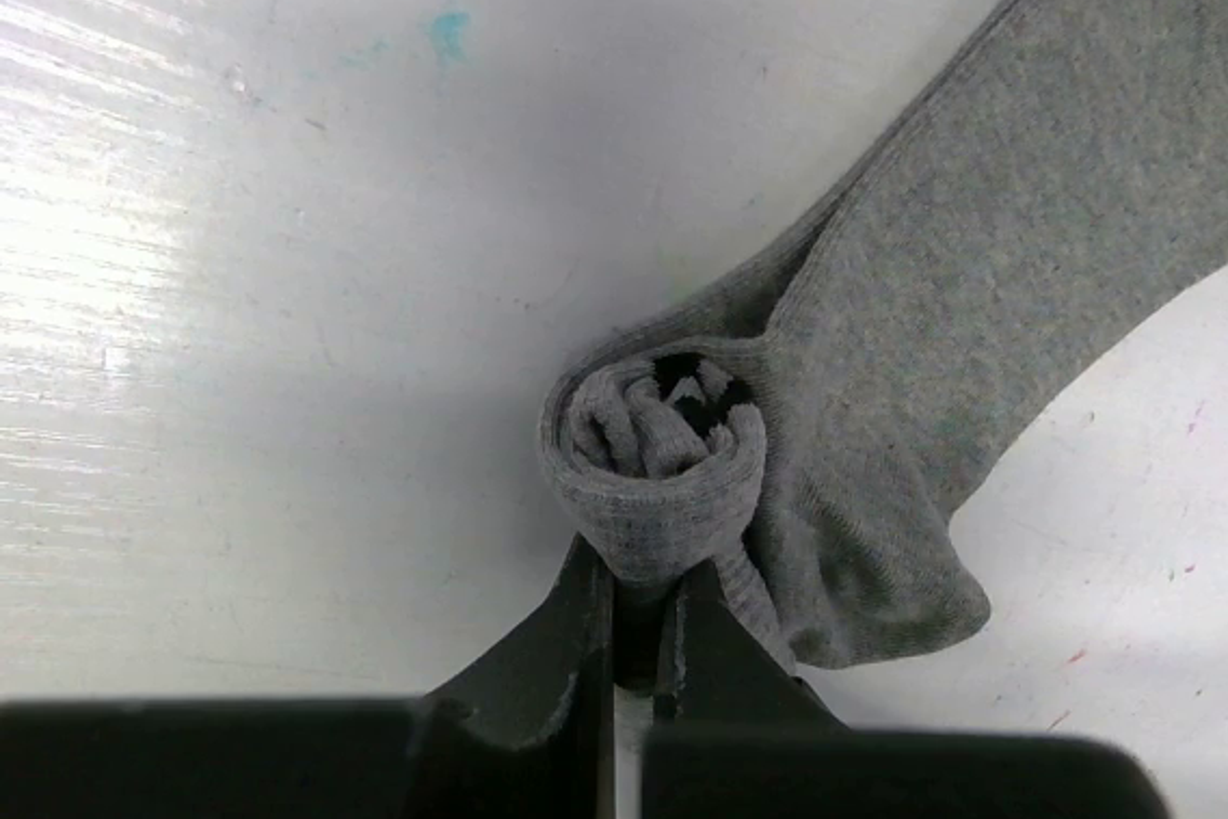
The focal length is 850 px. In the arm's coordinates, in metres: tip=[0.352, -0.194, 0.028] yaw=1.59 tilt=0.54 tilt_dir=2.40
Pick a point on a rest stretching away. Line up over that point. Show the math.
Rest stretching away: at (1038, 234)
Spot straight below the gripper: (622, 502)
Offset right in the picture ~ 0.084 m
Offset up in the picture ~ 0.047 m
Picture right, in the arm's axes = (cos(yaw), sin(yaw)) = (cos(1.59), sin(1.59)) = (-0.019, 1.000)
Picture up, in the arm's axes = (-sin(yaw), cos(yaw)) = (-1.000, -0.019)
Move = offset right * picture right + offset up * picture up = 0.084 * (-0.019, 1.000) + 0.047 * (-1.000, -0.019) = (-0.049, 0.083) m
New position = tip + move = (0.352, -0.194) + (-0.049, 0.083) = (0.303, -0.111) m
Length of the move = sqrt((-0.049)**2 + 0.083**2) = 0.096 m
Lined up before the move (within 0.02 m)? 0.096 >= 0.02, so no
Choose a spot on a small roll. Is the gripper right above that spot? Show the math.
Small roll: at (656, 450)
Spot straight below the gripper: (622, 502)
Offset right in the picture ~ -0.001 m
Offset up in the picture ~ 0.022 m
Picture right, in the arm's axes = (cos(yaw), sin(yaw)) = (cos(1.59), sin(1.59)) = (-0.019, 1.000)
Picture up, in the arm's axes = (-sin(yaw), cos(yaw)) = (-1.000, -0.019)
Move = offset right * picture right + offset up * picture up = -0.001 * (-0.019, 1.000) + 0.022 * (-1.000, -0.019) = (-0.022, -0.001) m
New position = tip + move = (0.352, -0.194) + (-0.022, -0.001) = (0.330, -0.195) m
Length of the move = sqrt((-0.022)**2 + (-0.001)**2) = 0.022 m
Lined up (within 0.02 m)? 0.022 >= 0.02, so no
